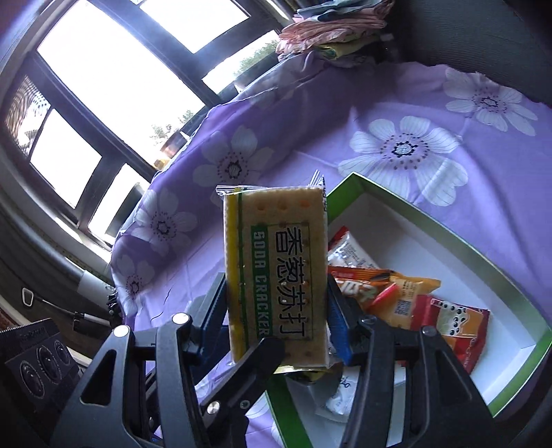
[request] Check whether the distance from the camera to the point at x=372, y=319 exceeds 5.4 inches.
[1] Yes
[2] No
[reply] 2
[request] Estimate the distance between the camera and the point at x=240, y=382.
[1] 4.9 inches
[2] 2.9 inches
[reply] 2
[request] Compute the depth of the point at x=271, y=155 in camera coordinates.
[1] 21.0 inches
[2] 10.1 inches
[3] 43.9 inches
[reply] 1
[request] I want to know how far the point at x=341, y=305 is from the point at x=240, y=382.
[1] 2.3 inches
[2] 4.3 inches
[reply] 1
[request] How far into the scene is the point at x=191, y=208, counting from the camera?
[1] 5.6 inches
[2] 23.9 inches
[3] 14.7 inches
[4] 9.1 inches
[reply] 2
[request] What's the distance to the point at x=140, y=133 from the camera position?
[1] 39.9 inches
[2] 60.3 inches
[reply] 1
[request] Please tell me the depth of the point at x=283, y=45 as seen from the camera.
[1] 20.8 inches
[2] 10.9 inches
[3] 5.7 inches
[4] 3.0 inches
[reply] 1
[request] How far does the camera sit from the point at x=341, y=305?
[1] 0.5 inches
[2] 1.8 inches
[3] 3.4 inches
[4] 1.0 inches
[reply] 3
